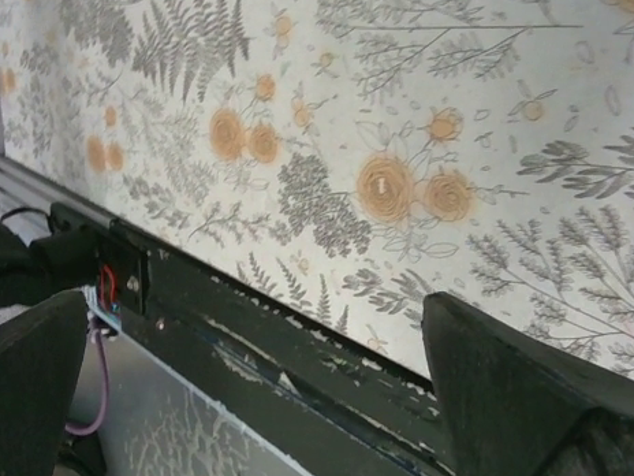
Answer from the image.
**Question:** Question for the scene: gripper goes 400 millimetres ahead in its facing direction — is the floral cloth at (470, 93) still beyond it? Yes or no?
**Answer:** no

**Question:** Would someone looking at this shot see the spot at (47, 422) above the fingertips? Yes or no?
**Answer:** No.

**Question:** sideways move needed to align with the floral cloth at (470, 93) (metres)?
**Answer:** I need to move sideways to line up with the floral cloth at (470, 93), and the move is 0.111 metres to the right.

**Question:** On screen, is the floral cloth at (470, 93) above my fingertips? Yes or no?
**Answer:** Yes.

